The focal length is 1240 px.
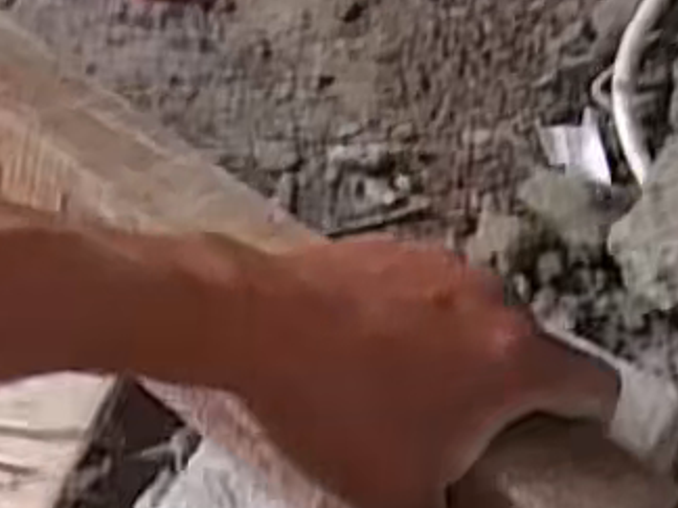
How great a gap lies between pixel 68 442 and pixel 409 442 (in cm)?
22.7

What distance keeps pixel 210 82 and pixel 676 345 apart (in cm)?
29.3

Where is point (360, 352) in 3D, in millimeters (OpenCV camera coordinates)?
(7, 29, 365)

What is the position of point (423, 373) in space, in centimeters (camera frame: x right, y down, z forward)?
(2.5, 3.5, 37.2)

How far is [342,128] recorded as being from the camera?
658mm

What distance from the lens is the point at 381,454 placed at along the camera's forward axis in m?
0.38

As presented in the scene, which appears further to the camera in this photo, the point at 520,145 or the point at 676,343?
the point at 520,145

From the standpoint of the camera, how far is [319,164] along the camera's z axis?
646 millimetres

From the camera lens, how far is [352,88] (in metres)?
0.68

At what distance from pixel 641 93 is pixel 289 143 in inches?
7.44

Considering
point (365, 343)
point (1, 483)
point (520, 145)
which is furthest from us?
point (520, 145)

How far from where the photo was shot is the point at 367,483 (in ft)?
1.26

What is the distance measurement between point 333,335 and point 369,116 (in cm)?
31.5

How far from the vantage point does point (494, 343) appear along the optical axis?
0.38 metres

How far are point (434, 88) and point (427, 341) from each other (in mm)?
327

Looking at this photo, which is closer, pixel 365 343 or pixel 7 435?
pixel 365 343

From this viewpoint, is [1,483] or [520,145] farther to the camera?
[520,145]

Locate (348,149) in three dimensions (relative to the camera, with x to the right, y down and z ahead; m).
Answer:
(0.005, -0.055, 0.647)

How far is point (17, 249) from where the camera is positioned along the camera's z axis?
1.066 ft

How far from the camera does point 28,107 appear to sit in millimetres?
479

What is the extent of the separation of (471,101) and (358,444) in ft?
1.09

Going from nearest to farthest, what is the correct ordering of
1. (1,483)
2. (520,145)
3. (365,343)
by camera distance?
(365,343)
(1,483)
(520,145)

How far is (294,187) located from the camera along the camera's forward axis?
64.7 centimetres
